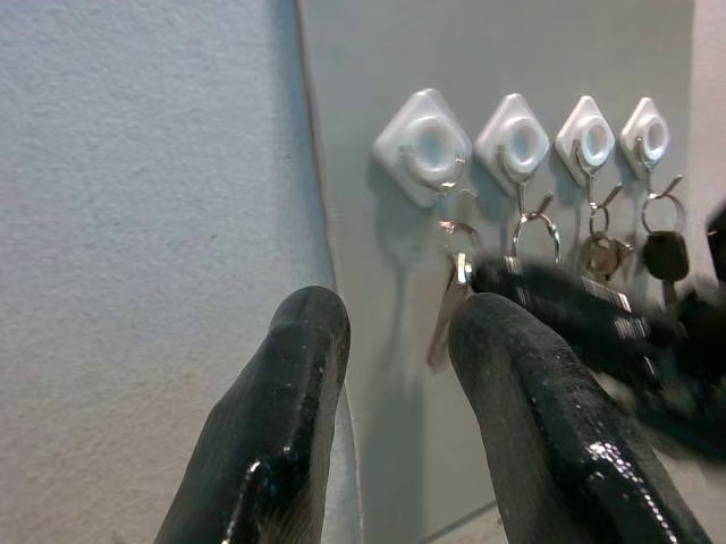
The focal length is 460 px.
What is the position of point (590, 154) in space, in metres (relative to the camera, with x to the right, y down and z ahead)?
(0.129, -0.068, 0.269)

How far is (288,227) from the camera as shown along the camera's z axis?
0.19 meters

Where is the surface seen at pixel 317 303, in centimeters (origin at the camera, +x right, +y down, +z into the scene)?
(-1.0, 0.6, 9.3)

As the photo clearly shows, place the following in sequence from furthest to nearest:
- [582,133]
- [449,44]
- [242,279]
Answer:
[582,133] → [449,44] → [242,279]

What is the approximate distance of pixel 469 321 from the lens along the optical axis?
0.10 metres

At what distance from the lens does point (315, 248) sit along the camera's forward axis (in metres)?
0.20

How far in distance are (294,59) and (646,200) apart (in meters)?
0.25

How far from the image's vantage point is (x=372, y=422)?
217 millimetres

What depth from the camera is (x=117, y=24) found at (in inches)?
6.25

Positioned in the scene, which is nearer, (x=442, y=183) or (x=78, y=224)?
(x=78, y=224)

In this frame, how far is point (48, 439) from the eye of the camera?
15.7cm

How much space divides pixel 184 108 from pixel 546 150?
18.3 centimetres

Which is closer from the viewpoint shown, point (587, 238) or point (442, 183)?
point (442, 183)

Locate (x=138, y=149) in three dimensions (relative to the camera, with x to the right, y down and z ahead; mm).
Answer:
(-82, -44, 164)

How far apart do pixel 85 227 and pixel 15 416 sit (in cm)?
6.7

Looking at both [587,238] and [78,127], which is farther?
[587,238]

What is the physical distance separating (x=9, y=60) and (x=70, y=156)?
3.2 cm

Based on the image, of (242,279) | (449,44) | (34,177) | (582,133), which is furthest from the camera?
(582,133)

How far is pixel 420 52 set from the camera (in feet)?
0.70

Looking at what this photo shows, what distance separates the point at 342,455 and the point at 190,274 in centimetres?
10.6

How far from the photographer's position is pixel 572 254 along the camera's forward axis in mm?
275

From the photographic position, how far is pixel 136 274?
0.17 meters

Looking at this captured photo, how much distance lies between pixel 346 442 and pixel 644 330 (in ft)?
0.43
